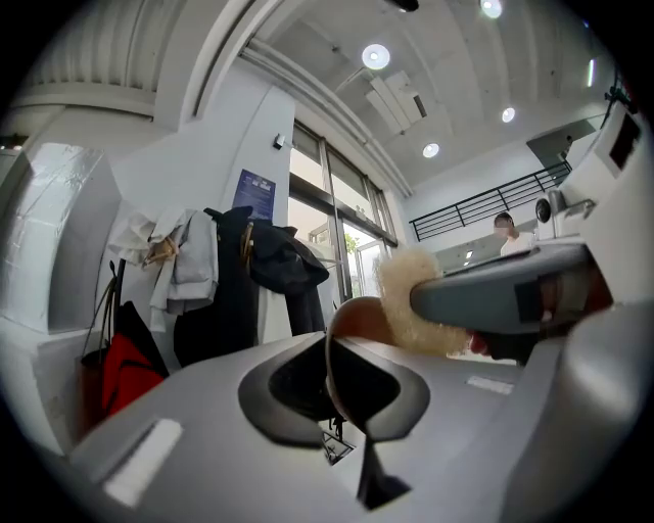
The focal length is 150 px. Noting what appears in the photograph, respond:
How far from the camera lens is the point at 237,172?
101.0 centimetres

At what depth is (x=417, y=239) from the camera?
500.5 cm

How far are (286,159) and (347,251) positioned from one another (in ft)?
5.558

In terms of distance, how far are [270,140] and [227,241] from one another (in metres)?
1.419

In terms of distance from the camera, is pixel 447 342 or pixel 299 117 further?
pixel 299 117

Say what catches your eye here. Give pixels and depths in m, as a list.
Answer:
- brown bowl (358, 318): 0.126 m
- fluffy scrubber (407, 294): 0.096 m

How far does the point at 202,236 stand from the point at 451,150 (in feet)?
22.907

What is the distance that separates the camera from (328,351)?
9.9 cm

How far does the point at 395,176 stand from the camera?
464.6 cm

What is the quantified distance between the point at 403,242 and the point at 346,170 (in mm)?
2587

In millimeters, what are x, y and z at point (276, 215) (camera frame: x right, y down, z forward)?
(-384, -337, 1161)

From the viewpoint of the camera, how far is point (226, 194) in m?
0.908

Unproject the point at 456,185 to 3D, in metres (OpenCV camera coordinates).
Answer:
(4.637, -2.563, 4.176)

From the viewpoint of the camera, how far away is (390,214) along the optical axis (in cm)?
458.8

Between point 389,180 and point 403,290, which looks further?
point 389,180

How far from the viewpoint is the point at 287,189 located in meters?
1.327

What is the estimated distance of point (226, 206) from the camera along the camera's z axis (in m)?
0.890

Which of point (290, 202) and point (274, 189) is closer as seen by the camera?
point (274, 189)
